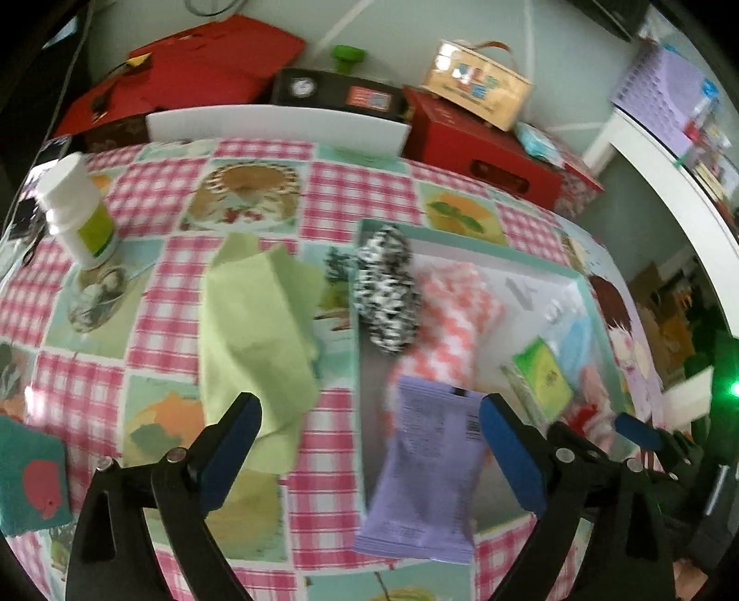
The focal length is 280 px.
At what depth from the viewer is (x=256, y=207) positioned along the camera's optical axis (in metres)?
0.239

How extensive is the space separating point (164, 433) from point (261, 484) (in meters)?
0.071

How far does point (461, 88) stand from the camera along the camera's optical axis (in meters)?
0.407

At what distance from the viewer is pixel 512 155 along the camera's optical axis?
1.353ft

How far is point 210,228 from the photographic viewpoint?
216mm

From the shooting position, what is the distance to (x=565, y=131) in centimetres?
53.6

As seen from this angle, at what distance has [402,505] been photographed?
0.110 metres

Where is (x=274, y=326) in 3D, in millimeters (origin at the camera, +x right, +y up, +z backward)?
(-57, -5, -166)

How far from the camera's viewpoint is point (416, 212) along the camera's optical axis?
288mm

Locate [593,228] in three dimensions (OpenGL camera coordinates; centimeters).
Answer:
(91.6, 36.4, -84.3)

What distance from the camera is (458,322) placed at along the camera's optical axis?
0.604ft

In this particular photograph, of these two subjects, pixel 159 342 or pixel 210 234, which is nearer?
pixel 159 342

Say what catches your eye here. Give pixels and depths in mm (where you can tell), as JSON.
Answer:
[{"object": "white board", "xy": [277, 125], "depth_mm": 315}, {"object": "light green cloth", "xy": [259, 333], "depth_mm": 161}, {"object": "teal-and-red card", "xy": [30, 486]}, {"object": "white bottle", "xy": [76, 213]}, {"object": "purple wipes packet", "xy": [427, 467], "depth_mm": 130}]

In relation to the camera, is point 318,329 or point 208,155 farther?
point 208,155

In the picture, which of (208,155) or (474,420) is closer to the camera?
(474,420)

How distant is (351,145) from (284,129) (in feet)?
0.326

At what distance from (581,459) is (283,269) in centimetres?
20.7

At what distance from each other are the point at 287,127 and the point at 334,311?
11.67 inches
